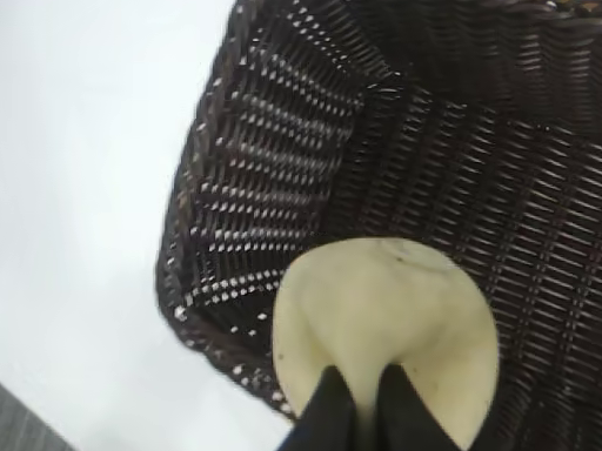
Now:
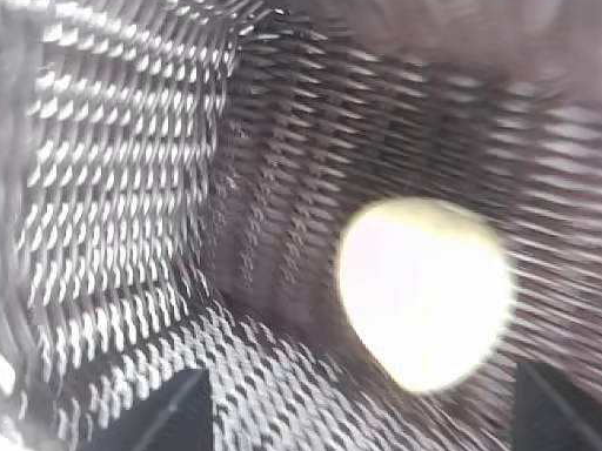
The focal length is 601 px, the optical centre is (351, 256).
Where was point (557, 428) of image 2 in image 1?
on the gripper
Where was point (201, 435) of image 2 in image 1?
on the gripper
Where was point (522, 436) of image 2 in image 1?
on the gripper
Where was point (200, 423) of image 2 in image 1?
on the gripper
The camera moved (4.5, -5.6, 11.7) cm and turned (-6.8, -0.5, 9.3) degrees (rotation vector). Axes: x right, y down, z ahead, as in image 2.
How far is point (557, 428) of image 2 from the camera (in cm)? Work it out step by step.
Same point in image 1: it moves with the camera, so can't triangulate
Depth by eye: about 9.9 cm
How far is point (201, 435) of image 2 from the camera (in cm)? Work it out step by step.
Same point in image 1: it moves with the camera, so can't triangulate
Depth by eye: about 11.3 cm
